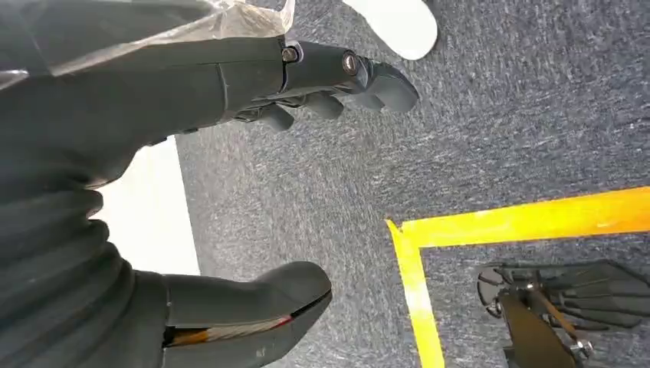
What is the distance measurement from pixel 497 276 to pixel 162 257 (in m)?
1.335

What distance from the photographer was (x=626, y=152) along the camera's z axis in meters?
0.444

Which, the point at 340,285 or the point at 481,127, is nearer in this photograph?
the point at 481,127

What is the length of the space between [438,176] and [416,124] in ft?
0.370

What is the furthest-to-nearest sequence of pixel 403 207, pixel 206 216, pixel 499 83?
pixel 206 216, pixel 403 207, pixel 499 83

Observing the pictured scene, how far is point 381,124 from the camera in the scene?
716mm

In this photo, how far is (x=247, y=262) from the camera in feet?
3.882

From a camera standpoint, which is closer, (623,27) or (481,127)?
(623,27)

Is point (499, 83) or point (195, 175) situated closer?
point (499, 83)

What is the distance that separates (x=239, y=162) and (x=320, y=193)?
40.7cm

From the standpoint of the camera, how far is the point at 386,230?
0.742 metres

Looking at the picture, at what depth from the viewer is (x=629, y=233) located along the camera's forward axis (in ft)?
1.480

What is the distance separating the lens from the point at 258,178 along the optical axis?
1077 millimetres

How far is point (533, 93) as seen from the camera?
0.509 metres

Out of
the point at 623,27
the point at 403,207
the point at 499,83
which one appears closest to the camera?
the point at 623,27

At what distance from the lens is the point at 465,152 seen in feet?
1.950

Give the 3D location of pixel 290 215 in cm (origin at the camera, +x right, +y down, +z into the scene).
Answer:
(-11.9, 9.0, 98.3)

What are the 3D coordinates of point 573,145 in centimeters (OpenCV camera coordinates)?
(36.0, -6.0, 48.2)

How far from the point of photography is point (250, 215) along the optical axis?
1139mm

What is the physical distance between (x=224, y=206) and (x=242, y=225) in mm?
131

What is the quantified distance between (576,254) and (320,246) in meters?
0.578

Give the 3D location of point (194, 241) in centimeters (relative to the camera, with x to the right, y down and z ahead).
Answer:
(-62.0, 25.5, 148.8)

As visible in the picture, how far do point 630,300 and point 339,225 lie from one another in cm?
55.9
